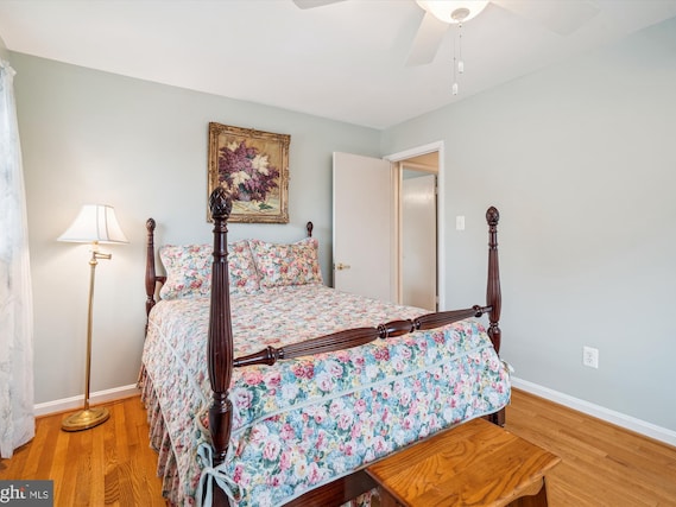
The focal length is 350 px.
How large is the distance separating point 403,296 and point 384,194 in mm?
1724

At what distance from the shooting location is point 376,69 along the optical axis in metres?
2.59

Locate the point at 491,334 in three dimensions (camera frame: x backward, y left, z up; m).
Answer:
(-1.86, -0.83, -0.44)

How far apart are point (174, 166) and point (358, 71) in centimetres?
167

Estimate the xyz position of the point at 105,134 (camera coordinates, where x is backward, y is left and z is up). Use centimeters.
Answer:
(-269, 174, 89)

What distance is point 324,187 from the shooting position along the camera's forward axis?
146 inches

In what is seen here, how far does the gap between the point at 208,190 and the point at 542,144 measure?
8.95ft

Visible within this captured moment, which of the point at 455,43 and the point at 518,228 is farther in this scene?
the point at 518,228

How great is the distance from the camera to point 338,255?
3.57 m

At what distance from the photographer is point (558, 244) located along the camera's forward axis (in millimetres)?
2485

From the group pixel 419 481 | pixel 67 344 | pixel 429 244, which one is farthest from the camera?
pixel 429 244

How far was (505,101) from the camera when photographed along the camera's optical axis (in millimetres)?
2802

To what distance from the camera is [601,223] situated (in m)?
2.26

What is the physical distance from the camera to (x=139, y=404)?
268 cm

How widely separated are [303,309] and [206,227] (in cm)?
144

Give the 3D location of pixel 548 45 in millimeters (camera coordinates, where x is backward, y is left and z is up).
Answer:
(-2234, -1383, 1365)

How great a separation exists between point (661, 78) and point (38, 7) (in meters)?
3.57

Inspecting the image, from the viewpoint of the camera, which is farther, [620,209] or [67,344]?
[67,344]

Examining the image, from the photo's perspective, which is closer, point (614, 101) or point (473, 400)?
point (473, 400)

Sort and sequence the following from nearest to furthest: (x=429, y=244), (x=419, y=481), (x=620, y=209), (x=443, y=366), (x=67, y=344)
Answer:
(x=419, y=481), (x=443, y=366), (x=620, y=209), (x=67, y=344), (x=429, y=244)

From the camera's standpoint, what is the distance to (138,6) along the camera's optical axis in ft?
6.38

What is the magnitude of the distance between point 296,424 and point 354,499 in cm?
46

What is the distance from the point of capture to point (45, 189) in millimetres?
2521
